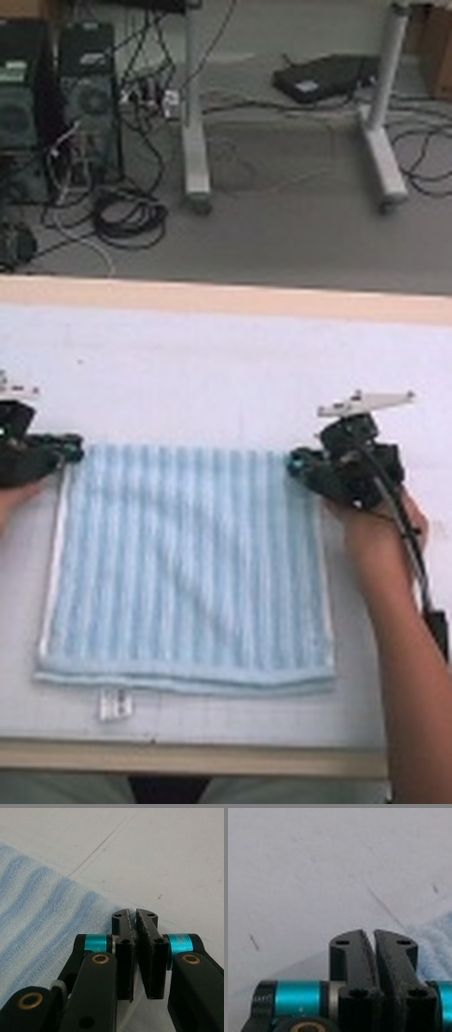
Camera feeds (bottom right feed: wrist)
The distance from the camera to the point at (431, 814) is seven inches.
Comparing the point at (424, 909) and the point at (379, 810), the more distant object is the point at (379, 810).
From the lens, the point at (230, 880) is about five inches away.
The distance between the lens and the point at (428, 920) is five inches.
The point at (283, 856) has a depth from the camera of five inches.
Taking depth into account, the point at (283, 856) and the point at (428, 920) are two inches apart.
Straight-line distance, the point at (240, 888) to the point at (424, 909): two inches.
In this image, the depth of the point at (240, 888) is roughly five inches.
